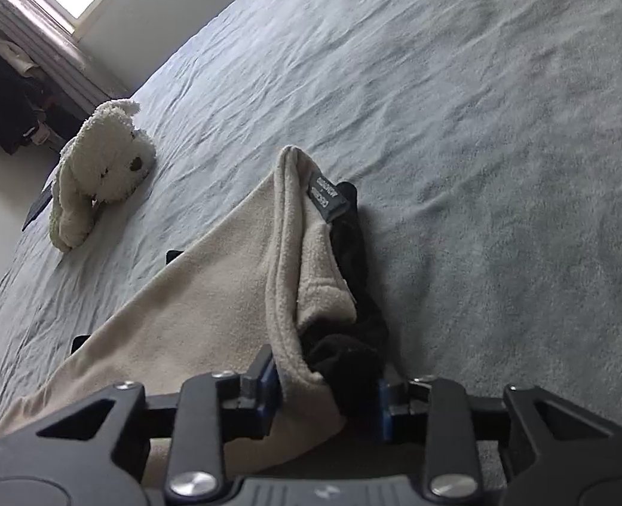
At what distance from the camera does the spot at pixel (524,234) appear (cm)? around 15.3 centimetres
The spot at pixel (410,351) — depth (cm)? around 15.7 centimetres
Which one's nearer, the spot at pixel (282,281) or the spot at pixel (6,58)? the spot at pixel (282,281)
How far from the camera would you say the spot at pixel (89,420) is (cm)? around 7.5 centimetres
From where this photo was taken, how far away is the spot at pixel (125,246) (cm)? around 46.1 centimetres
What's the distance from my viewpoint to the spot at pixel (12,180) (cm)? around 215.9 centimetres
